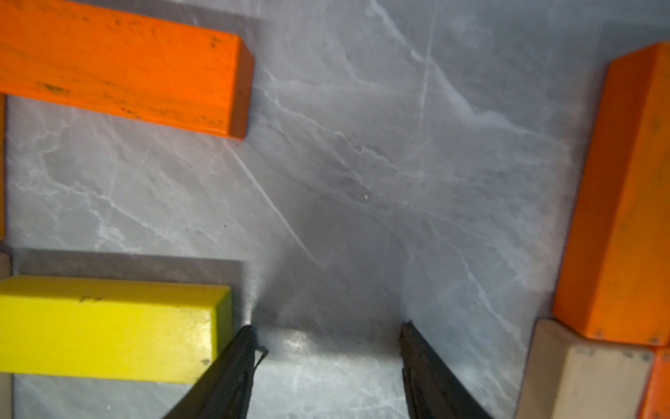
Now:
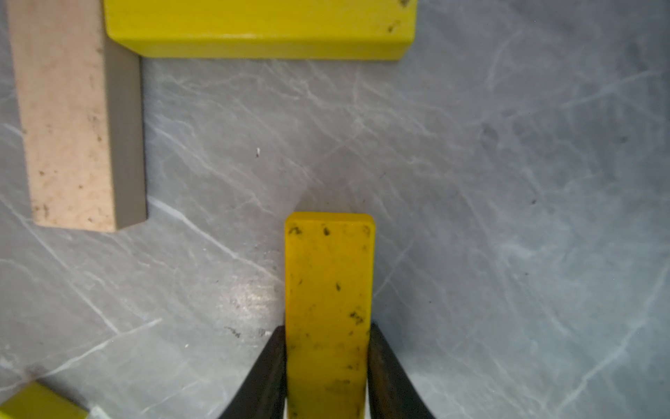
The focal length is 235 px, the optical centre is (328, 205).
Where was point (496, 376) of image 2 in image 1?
out of view
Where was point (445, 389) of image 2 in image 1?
out of view
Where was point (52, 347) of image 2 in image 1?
out of view
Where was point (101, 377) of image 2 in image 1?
out of view
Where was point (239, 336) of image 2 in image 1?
out of view
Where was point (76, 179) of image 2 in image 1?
out of view
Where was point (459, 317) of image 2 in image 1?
out of view
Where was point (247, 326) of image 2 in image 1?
out of view
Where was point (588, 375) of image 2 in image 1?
out of view
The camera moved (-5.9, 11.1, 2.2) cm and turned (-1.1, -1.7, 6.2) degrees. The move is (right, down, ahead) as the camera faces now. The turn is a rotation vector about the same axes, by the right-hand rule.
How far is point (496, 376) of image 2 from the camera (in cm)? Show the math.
Match in image 1: out of view, so can't triangulate
Estimated depth ≈ 10.1 cm
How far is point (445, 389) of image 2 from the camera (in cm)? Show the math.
Match in image 1: out of view, so can't triangulate
Estimated depth ≈ 10.3 cm
